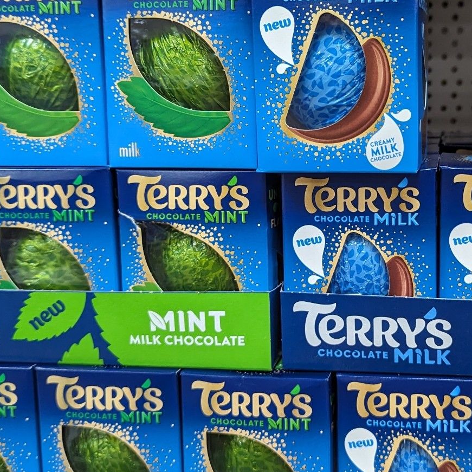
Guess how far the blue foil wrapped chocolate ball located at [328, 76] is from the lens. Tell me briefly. Somewhere near 0.354 meters.
